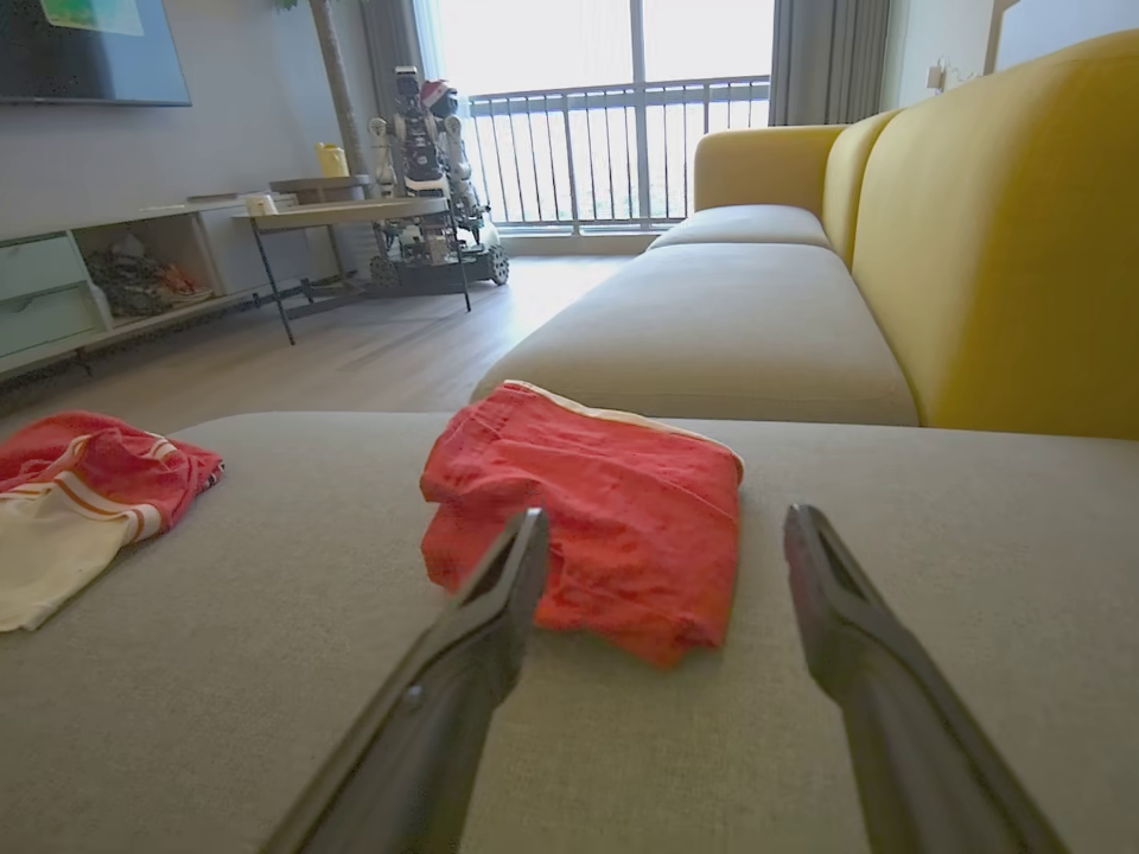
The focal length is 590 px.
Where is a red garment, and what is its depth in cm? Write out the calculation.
Location: (632, 482)
Endpoints: (423, 471), (735, 568)
Span in pixels = sqrt((735 - 423)^2 + (568 - 471)^2) = 327 px
Real span: about 15.6 cm
Depth = focal length * real span / span in pixels = 590 * 15.6 / 327 = 28.1 cm
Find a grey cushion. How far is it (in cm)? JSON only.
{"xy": [727, 327], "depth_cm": 84.0}
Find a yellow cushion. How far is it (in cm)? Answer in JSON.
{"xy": [1117, 193], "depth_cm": 50.0}
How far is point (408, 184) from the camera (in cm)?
282.1
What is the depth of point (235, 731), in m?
0.248
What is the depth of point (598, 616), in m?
0.247
